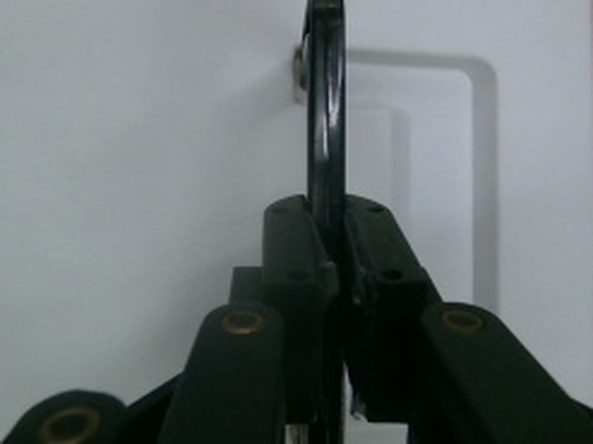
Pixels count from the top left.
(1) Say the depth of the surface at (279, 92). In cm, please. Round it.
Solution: about 16 centimetres
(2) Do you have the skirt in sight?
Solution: no
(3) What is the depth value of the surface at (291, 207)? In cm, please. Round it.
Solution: about 11 centimetres
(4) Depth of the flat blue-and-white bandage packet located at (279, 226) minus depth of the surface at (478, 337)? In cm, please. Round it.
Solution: There isn't a flat blue-and-white bandage packet in this view.
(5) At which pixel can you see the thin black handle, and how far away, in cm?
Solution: (322, 99), 10 centimetres
